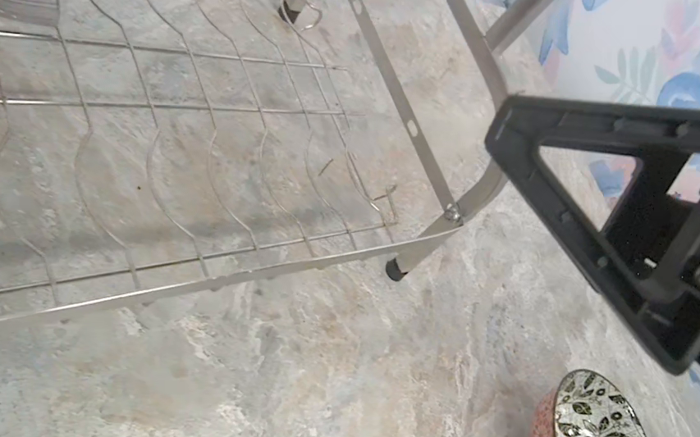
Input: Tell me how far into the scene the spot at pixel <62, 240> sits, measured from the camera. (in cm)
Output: Approximately 30.6 cm.
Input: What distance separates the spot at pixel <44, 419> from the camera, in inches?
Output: Close to 10.2 in.
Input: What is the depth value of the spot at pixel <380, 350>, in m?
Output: 0.383 m or so.
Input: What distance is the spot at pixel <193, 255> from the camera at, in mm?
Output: Looks like 342 mm.
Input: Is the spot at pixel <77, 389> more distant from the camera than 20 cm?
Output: yep
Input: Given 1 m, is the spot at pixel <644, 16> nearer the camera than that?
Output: yep
